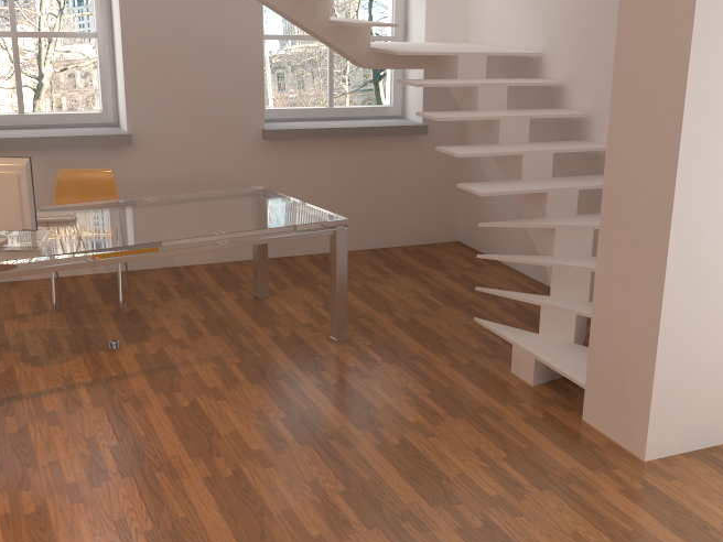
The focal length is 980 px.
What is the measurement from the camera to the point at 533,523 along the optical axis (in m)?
3.85

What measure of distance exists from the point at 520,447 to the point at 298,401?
1.19 m

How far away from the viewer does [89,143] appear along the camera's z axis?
6876 millimetres

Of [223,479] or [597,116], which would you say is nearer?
[223,479]

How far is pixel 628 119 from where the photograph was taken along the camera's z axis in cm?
427

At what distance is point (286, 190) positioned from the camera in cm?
759

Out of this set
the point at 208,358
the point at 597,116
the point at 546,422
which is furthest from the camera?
the point at 597,116

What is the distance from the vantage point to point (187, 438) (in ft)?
15.1

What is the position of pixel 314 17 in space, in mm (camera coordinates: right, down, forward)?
(-306, -1691, 6633)

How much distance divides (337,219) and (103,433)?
1817 mm

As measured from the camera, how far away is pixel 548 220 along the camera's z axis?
570 centimetres

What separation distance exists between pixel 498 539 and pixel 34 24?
21.8ft

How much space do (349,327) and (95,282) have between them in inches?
78.7

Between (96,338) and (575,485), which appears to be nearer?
(575,485)

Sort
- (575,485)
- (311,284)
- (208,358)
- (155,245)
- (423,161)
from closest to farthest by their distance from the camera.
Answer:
(575,485), (155,245), (208,358), (311,284), (423,161)

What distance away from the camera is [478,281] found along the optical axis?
714 centimetres

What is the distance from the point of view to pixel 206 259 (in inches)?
295

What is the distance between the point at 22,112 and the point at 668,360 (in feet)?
16.0

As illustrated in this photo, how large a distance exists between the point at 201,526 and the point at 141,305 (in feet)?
9.44

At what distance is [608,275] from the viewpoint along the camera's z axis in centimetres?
451

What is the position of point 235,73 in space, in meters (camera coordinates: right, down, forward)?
(-0.90, -1.42, 7.21)

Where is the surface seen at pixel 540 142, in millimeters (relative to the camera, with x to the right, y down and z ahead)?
(1162, -833, 6309)

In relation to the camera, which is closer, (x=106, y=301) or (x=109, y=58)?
(x=106, y=301)
